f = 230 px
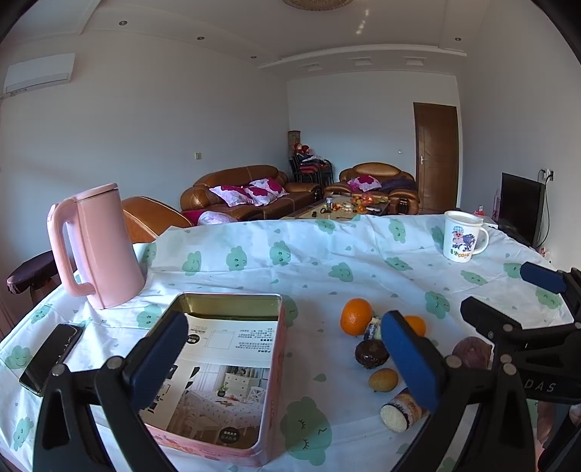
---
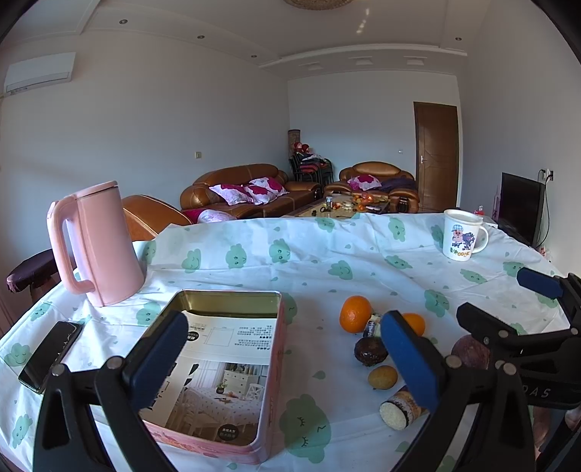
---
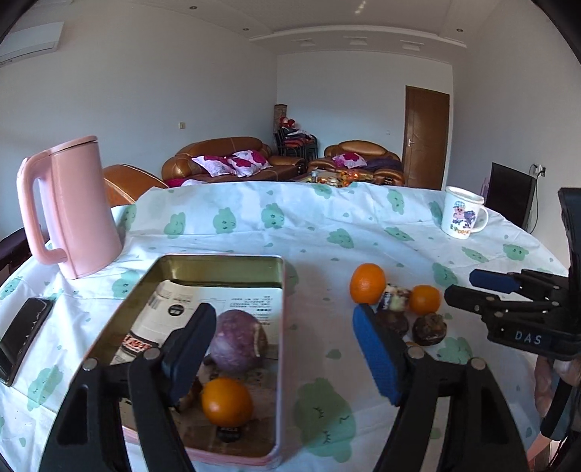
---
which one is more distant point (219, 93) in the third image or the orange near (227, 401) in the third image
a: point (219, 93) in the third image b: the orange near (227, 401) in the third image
a
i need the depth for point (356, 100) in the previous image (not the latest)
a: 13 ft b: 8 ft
a
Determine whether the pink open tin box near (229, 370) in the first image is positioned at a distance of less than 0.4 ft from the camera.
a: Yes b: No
b
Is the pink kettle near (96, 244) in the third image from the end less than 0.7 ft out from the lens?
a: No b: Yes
a
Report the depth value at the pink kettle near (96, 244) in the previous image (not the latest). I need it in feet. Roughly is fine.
1 ft.
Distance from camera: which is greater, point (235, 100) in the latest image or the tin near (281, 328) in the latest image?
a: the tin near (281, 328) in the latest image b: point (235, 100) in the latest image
b
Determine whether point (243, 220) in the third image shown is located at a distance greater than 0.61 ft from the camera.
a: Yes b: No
a
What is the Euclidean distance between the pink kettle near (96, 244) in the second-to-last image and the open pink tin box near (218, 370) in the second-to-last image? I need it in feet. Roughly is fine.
1 ft.
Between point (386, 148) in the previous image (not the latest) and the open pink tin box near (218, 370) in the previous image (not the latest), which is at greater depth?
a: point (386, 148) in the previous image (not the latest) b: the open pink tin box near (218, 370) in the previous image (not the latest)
a
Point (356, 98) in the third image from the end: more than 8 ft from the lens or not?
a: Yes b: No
a
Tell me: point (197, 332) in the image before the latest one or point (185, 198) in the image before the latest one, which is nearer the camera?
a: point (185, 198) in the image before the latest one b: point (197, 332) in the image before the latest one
b
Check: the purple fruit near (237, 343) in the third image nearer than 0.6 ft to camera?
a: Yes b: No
a
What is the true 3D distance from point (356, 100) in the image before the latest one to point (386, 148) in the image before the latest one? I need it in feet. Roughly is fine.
4 ft.
